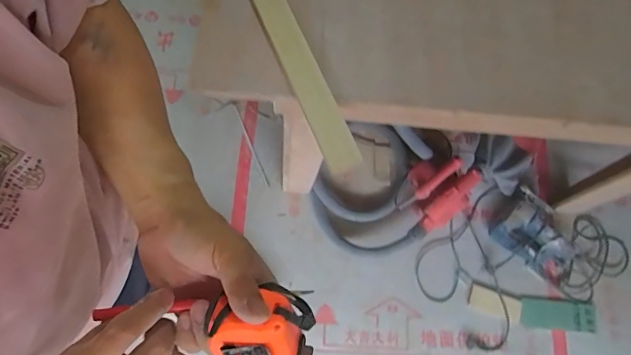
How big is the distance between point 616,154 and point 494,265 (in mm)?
601

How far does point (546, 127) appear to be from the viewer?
680 mm

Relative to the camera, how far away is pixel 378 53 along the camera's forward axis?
2.167 ft

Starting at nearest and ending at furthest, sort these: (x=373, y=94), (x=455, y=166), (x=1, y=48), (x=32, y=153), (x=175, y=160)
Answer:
(x=1, y=48) < (x=32, y=153) < (x=175, y=160) < (x=373, y=94) < (x=455, y=166)

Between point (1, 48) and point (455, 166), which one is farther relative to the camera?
point (455, 166)

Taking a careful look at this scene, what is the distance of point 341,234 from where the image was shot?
4.275ft

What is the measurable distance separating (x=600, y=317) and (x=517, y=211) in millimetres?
410

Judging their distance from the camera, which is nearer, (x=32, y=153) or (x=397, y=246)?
(x=32, y=153)

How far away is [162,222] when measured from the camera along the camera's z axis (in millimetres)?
309

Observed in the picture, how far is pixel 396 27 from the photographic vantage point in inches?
26.76

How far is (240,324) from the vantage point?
10.80 inches

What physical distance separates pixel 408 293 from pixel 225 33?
0.966m

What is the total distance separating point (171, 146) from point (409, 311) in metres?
1.111

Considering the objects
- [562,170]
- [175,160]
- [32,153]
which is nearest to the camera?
[32,153]

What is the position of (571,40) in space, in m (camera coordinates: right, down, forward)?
(0.431, -0.231, 0.681)

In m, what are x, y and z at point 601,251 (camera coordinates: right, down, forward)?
(0.961, 0.249, 1.358)

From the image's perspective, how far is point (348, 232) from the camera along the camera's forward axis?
4.282ft

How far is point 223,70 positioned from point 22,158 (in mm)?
451

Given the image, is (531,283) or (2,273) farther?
(531,283)

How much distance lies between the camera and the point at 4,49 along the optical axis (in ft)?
0.695

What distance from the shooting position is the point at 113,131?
1.089 feet

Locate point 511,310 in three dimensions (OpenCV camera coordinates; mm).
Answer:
(616, 418, 1272)

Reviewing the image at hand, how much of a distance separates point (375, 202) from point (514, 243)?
1.563 feet
